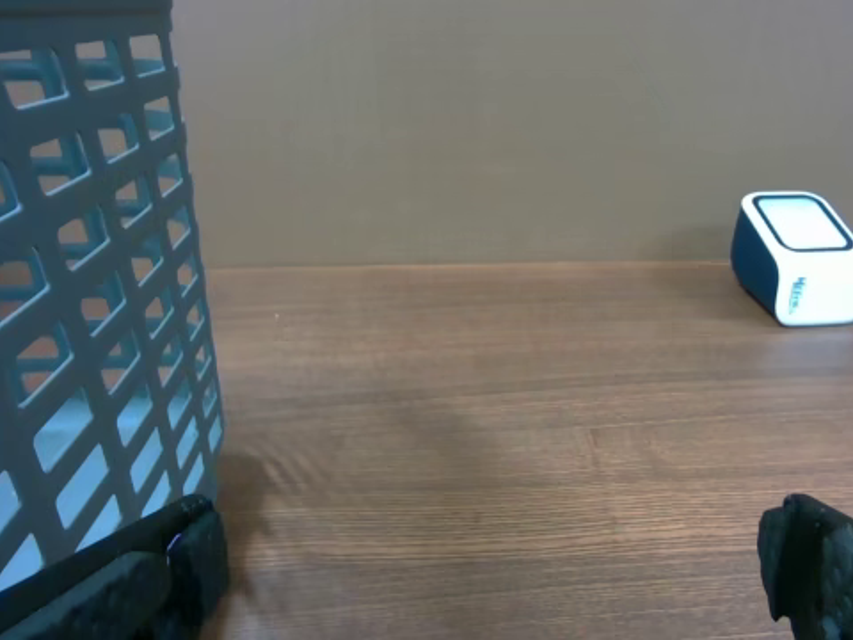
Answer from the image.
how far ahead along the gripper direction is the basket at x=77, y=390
7.6 cm
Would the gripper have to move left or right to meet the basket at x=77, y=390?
left
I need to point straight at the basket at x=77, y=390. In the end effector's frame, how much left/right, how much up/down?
left by 12.9 cm, down by 2.3 cm
